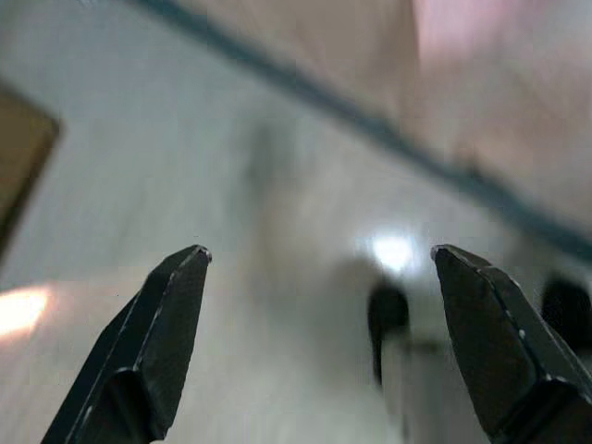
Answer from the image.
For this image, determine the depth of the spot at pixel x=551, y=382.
6.4 centimeters
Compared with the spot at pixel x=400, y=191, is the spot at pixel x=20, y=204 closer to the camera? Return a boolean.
false
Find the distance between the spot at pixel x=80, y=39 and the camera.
81.8 centimeters
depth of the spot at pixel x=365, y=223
65.0 centimeters
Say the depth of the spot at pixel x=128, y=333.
7.2 centimeters
